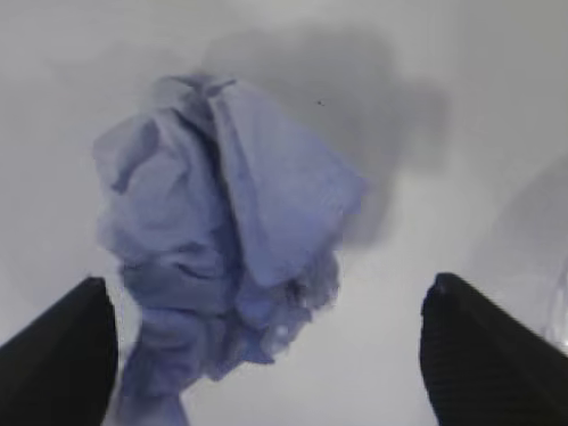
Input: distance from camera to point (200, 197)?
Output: 5 in
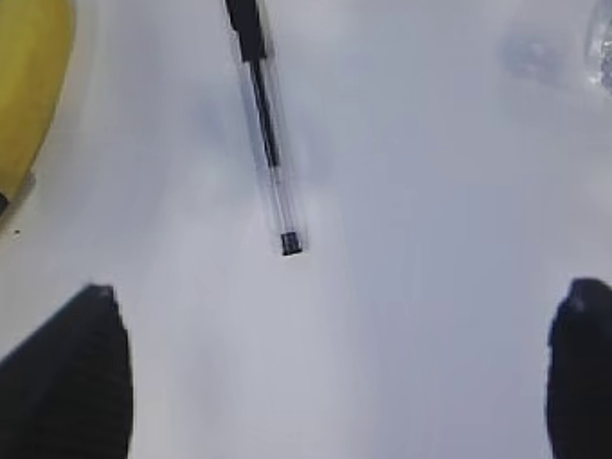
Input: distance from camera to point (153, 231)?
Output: 15 in
